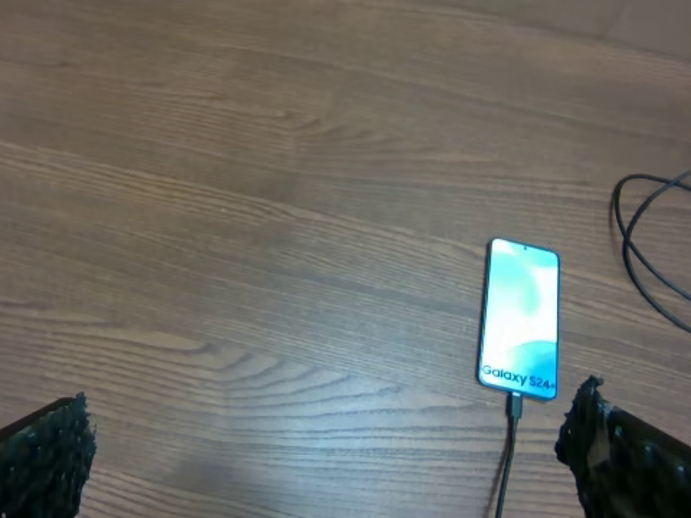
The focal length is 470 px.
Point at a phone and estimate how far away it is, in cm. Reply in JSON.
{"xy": [520, 318], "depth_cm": 46.2}
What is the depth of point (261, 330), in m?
0.439
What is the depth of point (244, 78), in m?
0.562
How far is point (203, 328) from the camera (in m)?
0.434
